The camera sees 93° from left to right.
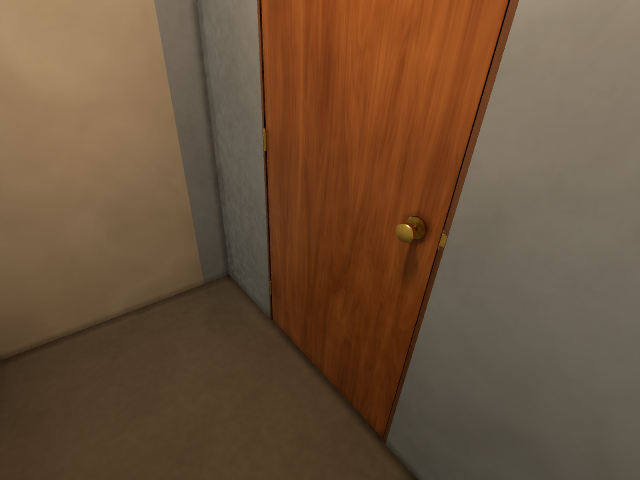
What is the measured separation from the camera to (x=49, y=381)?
1367mm

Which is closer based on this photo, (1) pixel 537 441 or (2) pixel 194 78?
(1) pixel 537 441

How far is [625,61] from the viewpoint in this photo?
43.7 centimetres

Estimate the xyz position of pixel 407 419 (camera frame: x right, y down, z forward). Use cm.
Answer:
(30.4, 62.5, 105.8)

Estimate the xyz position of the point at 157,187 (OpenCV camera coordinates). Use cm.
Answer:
(-84.2, -27.2, 157.5)

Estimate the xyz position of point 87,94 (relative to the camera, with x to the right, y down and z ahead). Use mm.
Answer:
(-958, -599, 1252)

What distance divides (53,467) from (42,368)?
0.524 metres

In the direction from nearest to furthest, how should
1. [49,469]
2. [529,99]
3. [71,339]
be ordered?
[529,99] < [49,469] < [71,339]

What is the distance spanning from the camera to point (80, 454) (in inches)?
44.36

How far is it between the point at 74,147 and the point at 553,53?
1.638m

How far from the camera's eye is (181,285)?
190.5 cm

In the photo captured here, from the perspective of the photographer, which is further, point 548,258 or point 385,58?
point 385,58

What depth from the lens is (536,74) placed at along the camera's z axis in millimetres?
519

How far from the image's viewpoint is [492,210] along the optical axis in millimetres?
638

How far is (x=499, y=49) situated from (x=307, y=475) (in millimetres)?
1374

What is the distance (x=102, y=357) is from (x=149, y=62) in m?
1.401

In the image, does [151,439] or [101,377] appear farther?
[101,377]

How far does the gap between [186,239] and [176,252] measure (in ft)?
0.312

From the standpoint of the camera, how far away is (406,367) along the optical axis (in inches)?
38.77

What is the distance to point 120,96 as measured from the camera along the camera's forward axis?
132.4cm

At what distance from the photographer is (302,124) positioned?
1.044 meters

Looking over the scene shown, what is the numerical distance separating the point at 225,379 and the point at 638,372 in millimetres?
1401

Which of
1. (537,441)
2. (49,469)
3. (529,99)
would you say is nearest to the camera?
(529,99)
